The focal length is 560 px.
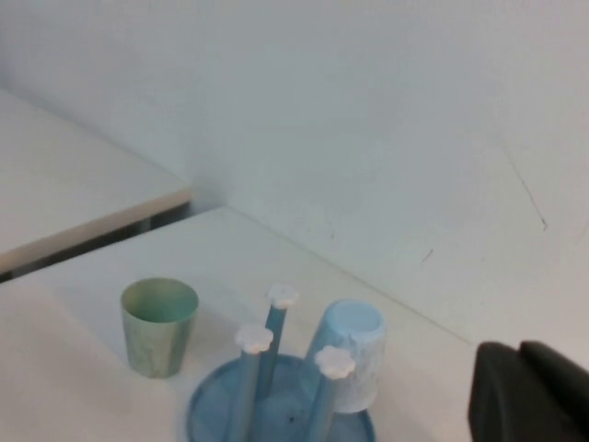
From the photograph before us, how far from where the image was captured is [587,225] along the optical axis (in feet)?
2.02

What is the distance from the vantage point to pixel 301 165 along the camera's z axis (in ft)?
2.73

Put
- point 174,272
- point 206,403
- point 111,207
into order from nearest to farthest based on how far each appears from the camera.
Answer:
point 206,403, point 174,272, point 111,207

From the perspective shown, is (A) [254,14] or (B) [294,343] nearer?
(B) [294,343]

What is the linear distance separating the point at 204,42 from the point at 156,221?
1.079ft

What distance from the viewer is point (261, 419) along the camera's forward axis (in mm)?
564

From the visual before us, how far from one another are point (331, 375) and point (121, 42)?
2.543ft

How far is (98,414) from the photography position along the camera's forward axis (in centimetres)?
53.7

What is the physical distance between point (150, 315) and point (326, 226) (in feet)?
1.07

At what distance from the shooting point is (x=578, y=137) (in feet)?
1.95

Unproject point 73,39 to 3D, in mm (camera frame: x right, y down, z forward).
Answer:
(-413, -365, 1059)

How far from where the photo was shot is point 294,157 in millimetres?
834

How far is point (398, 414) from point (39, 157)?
75.5cm

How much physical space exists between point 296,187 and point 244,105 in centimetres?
15.0

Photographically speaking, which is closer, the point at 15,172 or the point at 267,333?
the point at 267,333

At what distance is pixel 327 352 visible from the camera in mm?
460

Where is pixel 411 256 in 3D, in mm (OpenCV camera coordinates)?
(164, 32, 767)

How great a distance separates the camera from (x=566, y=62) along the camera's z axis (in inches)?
22.70

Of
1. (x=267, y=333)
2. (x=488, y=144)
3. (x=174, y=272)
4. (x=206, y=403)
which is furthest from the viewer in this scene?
(x=174, y=272)

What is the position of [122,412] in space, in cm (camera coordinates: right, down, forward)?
(-16.5, 17.3, 54.5)

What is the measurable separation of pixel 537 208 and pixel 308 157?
1.055 feet

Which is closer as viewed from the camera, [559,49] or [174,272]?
[559,49]

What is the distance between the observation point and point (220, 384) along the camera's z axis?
0.59m
